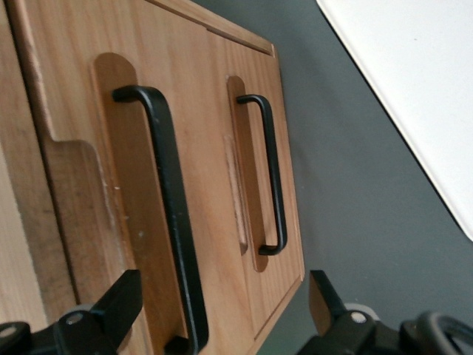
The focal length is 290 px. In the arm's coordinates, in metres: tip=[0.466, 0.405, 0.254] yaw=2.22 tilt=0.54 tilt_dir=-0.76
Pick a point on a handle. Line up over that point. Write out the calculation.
Handle: pixel (165, 147)
Spot straight below the gripper: (336, 178)
Error right in the picture ≈ -0.030 m
Error up in the picture ≈ 0.069 m
Picture right, in the arm's axes = (cos(yaw), sin(yaw)) = (cos(2.22), sin(2.22)) = (-0.605, 0.797)
Picture up, in the arm's axes = (-sin(yaw), cos(yaw)) = (-0.797, -0.605)
Move = error right * picture right + error up * picture up = -0.030 * (-0.605, 0.797) + 0.069 * (-0.797, -0.605) = (-0.037, -0.066) m
Target = tip + move = (0.466, 0.405) + (-0.037, -0.066) = (0.429, 0.339) m
Distance to move = sqrt((-0.037)^2 + (-0.066)^2) = 0.076 m
Lined up before the move (within 0.02 m)? 0.076 >= 0.02, so no
